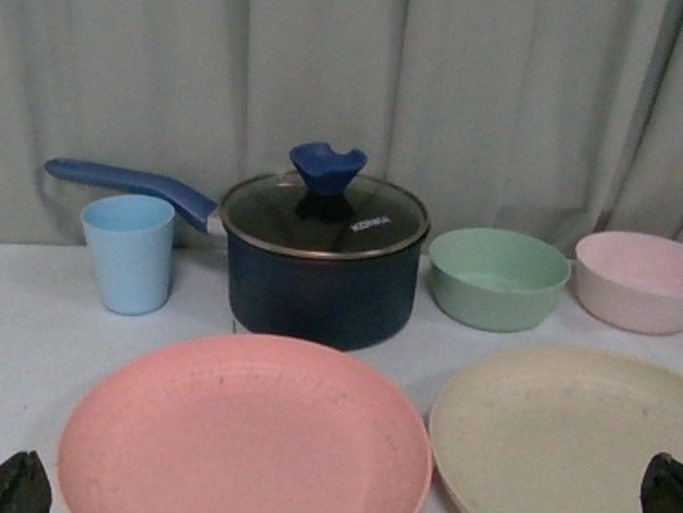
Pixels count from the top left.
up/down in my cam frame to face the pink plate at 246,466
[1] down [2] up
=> [1] down
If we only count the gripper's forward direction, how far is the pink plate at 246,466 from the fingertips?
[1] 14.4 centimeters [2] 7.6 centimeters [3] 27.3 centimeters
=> [3] 27.3 centimeters
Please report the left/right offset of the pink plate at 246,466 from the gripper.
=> 1.8 centimeters to the left
